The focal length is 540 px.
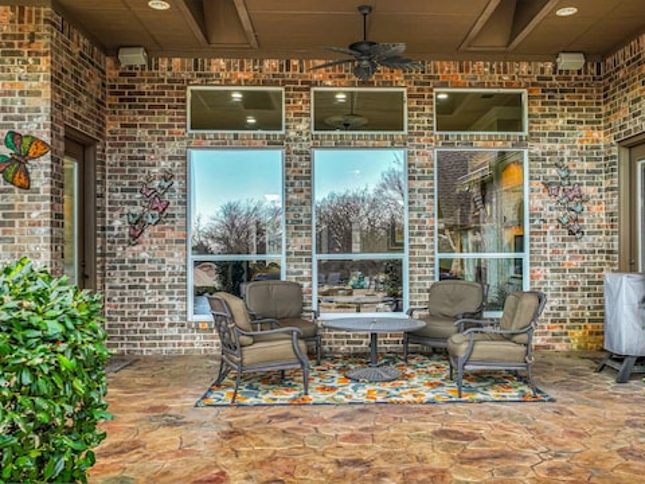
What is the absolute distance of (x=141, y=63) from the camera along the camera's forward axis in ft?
22.1

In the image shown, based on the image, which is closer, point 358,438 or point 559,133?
point 358,438

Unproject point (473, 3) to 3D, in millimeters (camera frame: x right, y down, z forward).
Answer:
(1508, -2376, 5341)

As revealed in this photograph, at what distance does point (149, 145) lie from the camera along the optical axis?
688cm

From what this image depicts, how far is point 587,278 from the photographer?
6804mm

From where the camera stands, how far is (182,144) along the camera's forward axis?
686 centimetres

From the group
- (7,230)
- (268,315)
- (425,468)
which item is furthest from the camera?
(268,315)

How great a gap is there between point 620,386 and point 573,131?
11.1 ft

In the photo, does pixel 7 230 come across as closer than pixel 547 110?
Yes

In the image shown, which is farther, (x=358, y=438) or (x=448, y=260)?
(x=448, y=260)

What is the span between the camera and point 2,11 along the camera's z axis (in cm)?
543

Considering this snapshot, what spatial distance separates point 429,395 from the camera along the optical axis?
15.8ft

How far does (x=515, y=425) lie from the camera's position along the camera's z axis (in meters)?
4.01

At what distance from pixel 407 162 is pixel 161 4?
3.28 m

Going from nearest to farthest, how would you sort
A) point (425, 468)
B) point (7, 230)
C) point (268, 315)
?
point (425, 468) < point (7, 230) < point (268, 315)

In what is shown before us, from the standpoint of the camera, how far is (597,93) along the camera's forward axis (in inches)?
270

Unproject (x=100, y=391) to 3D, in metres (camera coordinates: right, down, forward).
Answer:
(-0.85, 0.57, 2.13)

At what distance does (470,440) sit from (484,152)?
13.8 ft

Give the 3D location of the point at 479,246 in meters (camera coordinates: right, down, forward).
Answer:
(2.02, 0.06, 6.91)

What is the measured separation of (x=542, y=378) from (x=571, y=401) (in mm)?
829

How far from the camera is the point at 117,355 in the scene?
689cm

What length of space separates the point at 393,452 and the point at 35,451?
233 centimetres

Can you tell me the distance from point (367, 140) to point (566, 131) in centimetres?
259
